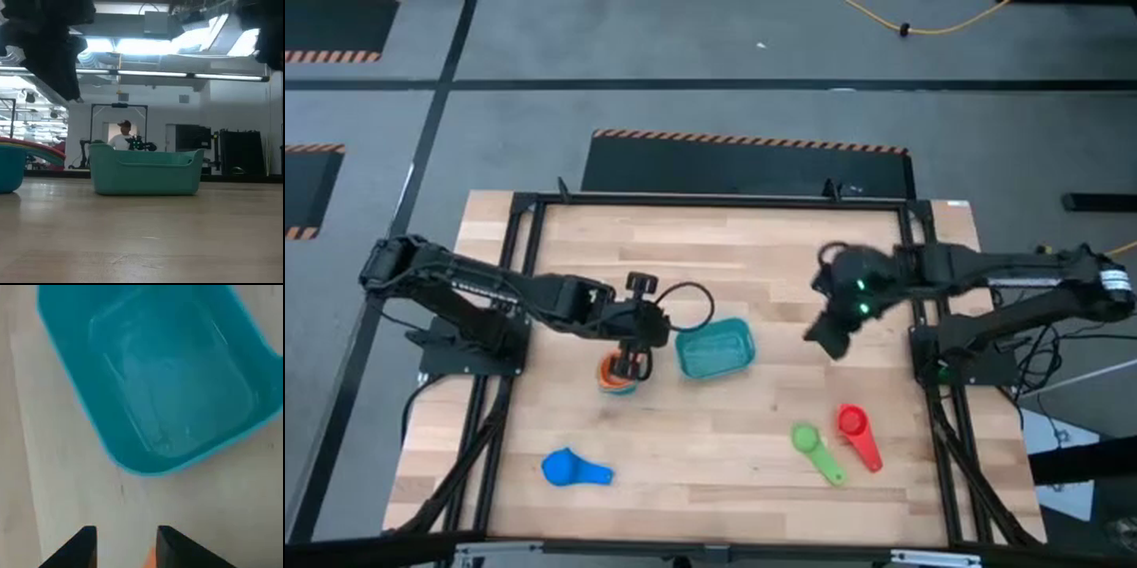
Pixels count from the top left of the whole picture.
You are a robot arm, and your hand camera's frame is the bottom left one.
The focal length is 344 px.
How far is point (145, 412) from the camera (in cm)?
24.5
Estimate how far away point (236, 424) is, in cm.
22.0
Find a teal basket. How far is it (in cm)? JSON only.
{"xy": [175, 380], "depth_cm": 23.9}
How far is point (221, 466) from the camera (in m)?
0.227
